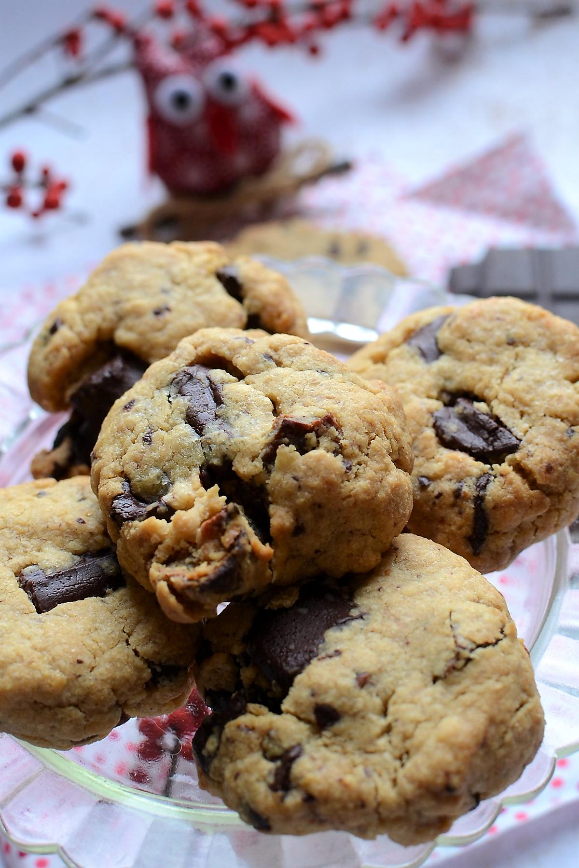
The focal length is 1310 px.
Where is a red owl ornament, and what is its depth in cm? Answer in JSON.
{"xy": [206, 116], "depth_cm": 49.7}
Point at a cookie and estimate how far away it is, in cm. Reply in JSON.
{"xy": [367, 700], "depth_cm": 28.3}
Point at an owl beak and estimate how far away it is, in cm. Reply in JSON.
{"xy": [222, 128], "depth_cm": 50.0}
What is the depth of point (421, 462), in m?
0.33
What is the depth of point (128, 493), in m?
0.30
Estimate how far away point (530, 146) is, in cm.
55.6
